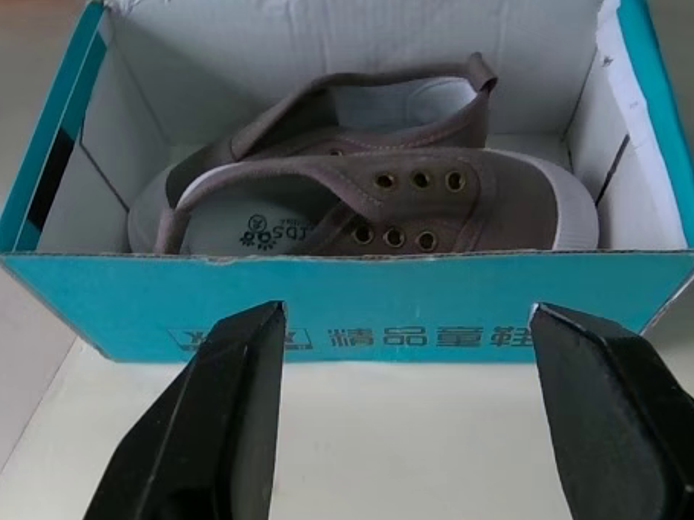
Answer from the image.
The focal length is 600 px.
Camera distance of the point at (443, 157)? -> In this image, the depth of the point at (443, 157) is roughly 22.0 cm.
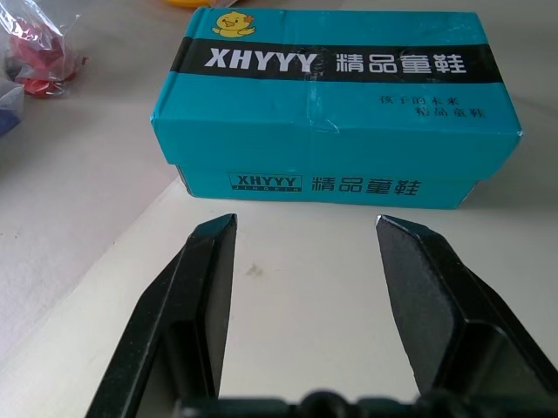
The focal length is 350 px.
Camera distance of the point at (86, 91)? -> In this image, the depth of the point at (86, 91) is roughly 37.2 cm.
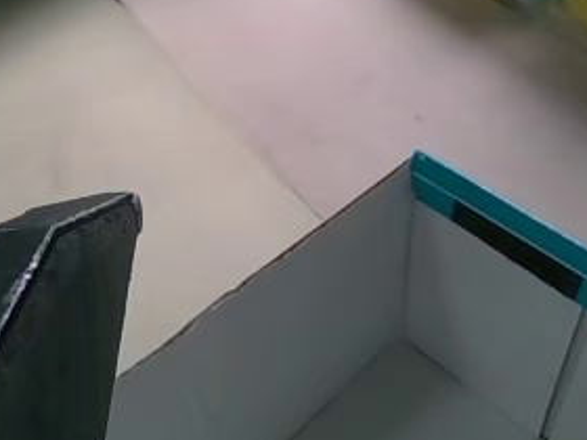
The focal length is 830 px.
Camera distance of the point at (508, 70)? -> In this image, the depth of the point at (508, 70) is roughly 42.3 cm.
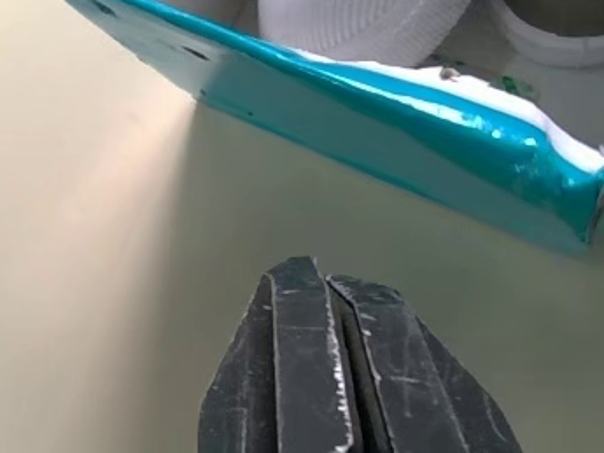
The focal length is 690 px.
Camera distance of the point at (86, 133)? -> In this image, the depth of the point at (86, 133) is roughly 23.6 cm.
